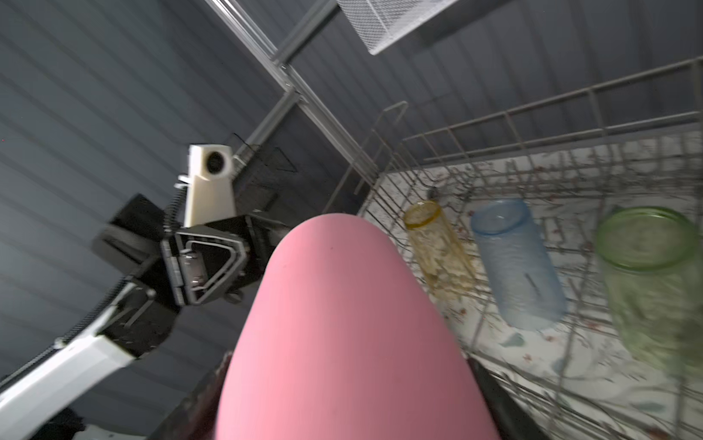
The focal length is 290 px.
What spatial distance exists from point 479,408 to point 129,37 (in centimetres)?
89.5

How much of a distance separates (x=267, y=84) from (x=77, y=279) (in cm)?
62.5

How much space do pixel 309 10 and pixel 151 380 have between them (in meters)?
0.893

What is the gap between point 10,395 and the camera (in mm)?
321

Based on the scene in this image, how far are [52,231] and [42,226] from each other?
0.056ft

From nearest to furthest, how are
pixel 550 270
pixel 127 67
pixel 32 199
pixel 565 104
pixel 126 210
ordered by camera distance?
pixel 126 210 → pixel 550 270 → pixel 565 104 → pixel 32 199 → pixel 127 67

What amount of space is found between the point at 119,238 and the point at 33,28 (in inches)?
23.69

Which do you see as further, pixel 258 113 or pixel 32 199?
pixel 258 113

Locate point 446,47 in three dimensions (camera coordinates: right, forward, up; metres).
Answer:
(0.181, 0.540, 0.307)

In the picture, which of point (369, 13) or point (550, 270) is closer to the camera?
point (550, 270)

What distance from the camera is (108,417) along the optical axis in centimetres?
66.6

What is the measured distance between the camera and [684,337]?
0.235 meters

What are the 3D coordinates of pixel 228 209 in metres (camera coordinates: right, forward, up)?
(-0.128, 0.297, 0.011)

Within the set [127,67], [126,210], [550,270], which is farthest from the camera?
[127,67]

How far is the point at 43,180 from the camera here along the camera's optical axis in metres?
0.578

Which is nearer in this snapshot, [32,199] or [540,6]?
[540,6]

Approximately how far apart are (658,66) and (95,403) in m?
1.185

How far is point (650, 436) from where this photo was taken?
0.285m

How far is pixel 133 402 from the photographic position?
27.13 inches

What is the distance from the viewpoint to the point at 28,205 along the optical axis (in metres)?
0.568

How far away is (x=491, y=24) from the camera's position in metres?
0.466

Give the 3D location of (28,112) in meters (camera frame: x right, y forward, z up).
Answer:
(-0.638, 0.560, 0.199)

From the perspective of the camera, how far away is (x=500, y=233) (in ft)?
1.020
